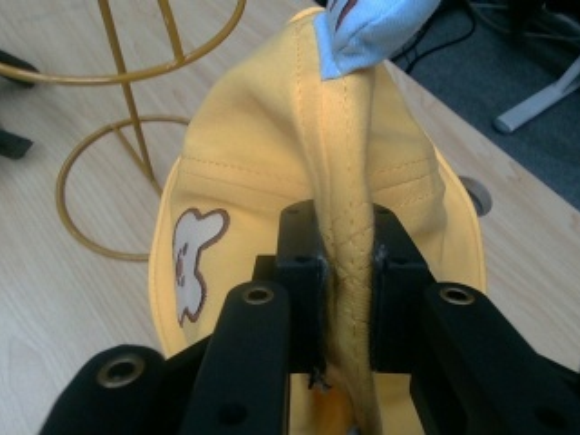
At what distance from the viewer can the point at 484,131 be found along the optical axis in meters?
1.311

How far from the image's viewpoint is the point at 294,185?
0.404 ft

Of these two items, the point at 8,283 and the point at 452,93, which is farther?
the point at 452,93

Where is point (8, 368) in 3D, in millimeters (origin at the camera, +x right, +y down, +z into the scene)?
(-193, 104, 270)

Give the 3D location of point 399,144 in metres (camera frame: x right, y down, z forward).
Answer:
(0.035, -0.024, 0.126)

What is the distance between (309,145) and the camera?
0.302ft

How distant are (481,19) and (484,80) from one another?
1.344 feet

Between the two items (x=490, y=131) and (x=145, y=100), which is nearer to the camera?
(x=145, y=100)

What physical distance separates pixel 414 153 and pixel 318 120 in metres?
0.052

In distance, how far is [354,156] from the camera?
0.088 m

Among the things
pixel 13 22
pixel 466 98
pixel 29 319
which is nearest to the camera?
pixel 29 319

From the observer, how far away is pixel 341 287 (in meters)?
0.086

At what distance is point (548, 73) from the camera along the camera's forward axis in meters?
1.512

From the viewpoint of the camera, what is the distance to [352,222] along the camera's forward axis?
0.087 meters

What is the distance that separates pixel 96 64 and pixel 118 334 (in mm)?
303

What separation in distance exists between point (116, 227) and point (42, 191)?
3.01 inches

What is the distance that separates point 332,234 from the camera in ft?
0.291
